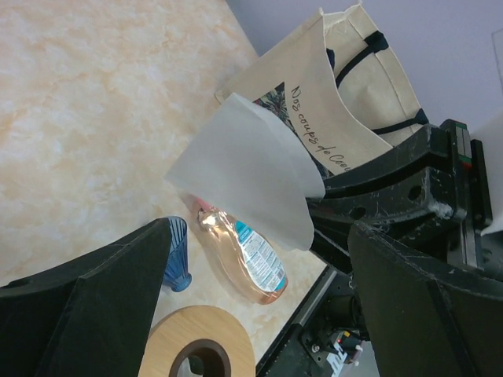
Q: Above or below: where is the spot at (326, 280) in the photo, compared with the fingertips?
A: Below.
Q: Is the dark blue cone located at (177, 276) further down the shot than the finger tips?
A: Yes.
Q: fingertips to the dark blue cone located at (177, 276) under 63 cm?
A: Yes.
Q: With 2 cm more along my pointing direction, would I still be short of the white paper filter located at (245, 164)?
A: Yes.
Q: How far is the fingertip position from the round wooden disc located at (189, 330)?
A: 17.2 cm.
